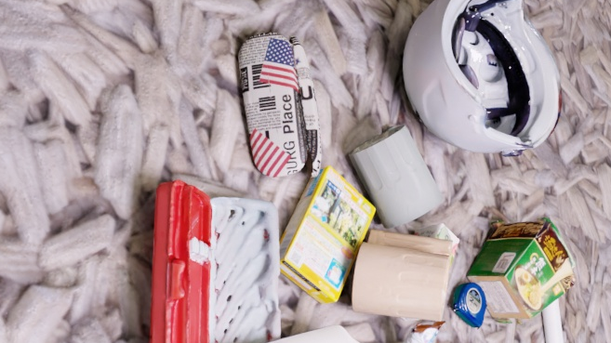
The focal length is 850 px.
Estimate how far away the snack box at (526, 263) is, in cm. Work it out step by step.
Edge pixels: (466, 274), (574, 274)
Real span ≈ 15.0 cm
Span in pixels = 574 - 466 = 108 px
Depth = focal length * real span / span in pixels = 850 * 15.0 / 108 = 118.1 cm
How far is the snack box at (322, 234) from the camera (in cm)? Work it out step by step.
Edge pixels: (346, 180), (300, 288)
Real span ≈ 13.7 cm
Span in pixels = sqrt((346 - 300)^2 + (288 - 180)^2) = 117 px
Depth = focal length * real span / span in pixels = 850 * 13.7 / 117 = 99.5 cm
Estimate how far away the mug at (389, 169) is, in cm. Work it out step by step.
Edge pixels: (375, 136), (418, 218)
Real span ≈ 11.6 cm
Span in pixels = sqrt((418 - 375)^2 + (218 - 136)^2) = 93 px
Depth = focal length * real span / span in pixels = 850 * 11.6 / 93 = 106.0 cm
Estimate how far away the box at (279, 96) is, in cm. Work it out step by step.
Edge pixels: (267, 34), (289, 175)
Real span ≈ 16.2 cm
Span in pixels = sqrt((289 - 267)^2 + (175 - 34)^2) = 143 px
Depth = focal length * real span / span in pixels = 850 * 16.2 / 143 = 96.3 cm
